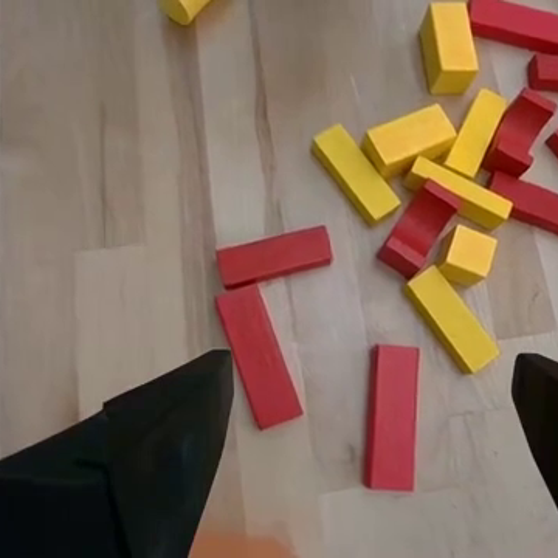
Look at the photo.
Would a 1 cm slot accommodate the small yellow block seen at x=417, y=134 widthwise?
nope
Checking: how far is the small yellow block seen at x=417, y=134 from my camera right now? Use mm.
354 mm
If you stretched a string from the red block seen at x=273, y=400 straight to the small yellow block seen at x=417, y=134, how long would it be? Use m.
0.207 m
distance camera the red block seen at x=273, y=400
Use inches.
12.4 in
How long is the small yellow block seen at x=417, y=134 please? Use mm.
64 mm
